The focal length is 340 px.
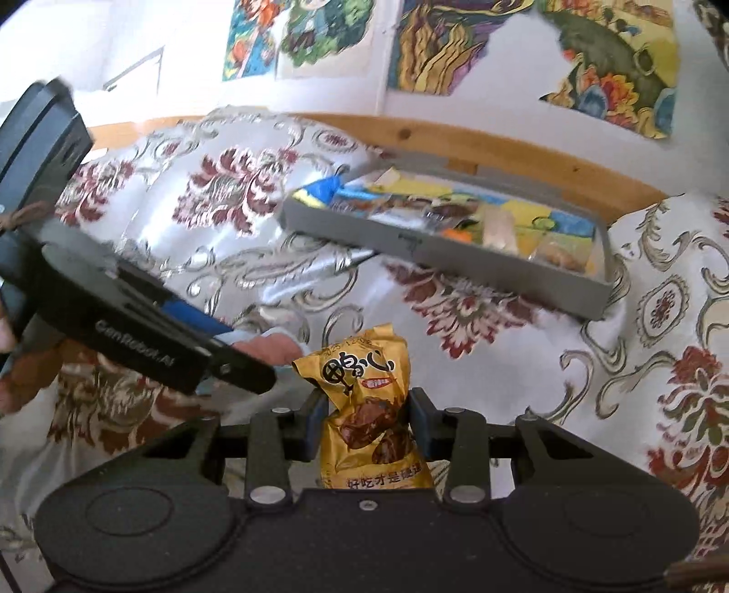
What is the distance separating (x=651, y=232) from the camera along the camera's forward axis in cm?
27.2

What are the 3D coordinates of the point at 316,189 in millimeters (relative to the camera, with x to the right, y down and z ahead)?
(-67, -159, 413)

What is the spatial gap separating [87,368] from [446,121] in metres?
0.635

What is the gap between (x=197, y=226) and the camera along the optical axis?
0.374 metres

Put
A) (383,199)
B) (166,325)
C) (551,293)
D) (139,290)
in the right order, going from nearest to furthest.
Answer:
(166,325) < (139,290) < (551,293) < (383,199)

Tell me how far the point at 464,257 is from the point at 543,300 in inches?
3.07

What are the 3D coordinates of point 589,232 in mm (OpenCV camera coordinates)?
(307, -114, 392)

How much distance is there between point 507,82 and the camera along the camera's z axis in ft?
1.484

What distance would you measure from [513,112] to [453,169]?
16.0 cm

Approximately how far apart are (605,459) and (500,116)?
1.951 feet

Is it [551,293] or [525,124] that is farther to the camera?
[525,124]

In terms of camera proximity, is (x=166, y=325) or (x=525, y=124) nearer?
(x=166, y=325)

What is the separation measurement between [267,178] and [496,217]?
29.8 centimetres

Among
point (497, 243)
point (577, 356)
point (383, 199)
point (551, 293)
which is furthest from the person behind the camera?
point (383, 199)

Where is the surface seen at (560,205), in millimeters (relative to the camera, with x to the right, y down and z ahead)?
(279, -158, 423)

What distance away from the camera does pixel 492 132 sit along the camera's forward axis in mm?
507

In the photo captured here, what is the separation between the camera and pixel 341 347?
0.162 m

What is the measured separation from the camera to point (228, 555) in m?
0.039

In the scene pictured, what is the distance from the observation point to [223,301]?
0.297m

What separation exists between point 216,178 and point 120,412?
0.351 metres

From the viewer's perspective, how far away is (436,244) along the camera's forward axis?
0.292 metres

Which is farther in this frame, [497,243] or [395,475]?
[497,243]

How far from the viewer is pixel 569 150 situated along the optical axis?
44.9 cm
